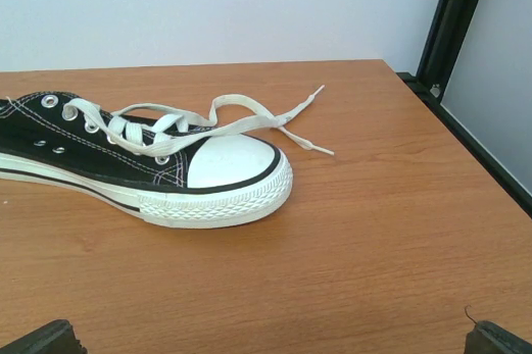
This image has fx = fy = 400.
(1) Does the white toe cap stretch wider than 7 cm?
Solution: no
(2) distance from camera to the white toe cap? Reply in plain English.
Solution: Approximately 24.3 cm.
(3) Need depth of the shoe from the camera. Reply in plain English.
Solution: Approximately 23.8 cm.
